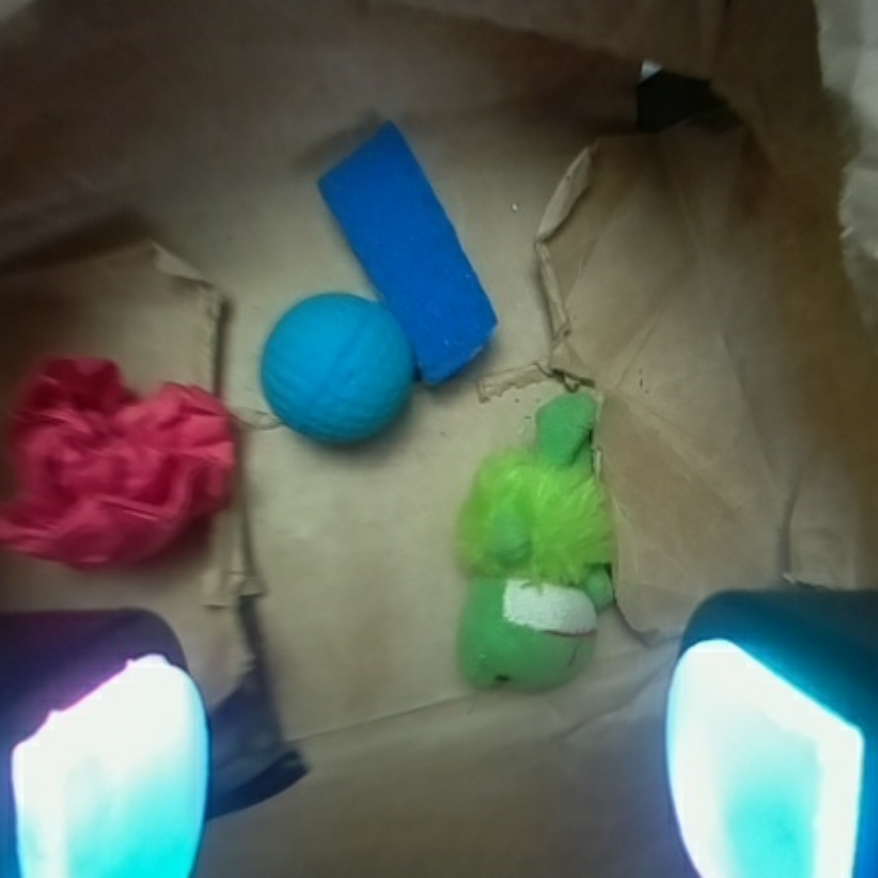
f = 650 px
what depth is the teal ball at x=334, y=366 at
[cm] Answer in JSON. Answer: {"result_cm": 15.5}
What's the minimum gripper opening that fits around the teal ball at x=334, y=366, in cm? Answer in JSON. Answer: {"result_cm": 3.8}
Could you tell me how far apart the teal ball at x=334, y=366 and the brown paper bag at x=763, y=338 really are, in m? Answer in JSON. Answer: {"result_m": 0.126}
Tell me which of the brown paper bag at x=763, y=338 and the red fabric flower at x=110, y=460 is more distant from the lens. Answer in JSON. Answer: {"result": "brown paper bag"}
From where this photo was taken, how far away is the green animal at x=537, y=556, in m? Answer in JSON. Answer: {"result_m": 0.158}
